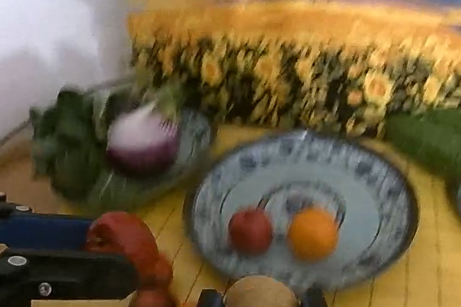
Query: Right or left? Which way must the orange seen at column 312, row 235 be moved for it to appear horizontally centred in the photo?
Result: left
Query: In the robot's view, is the orange seen at column 312, row 235 narrower than 6 centimetres? (yes/no)
Result: yes
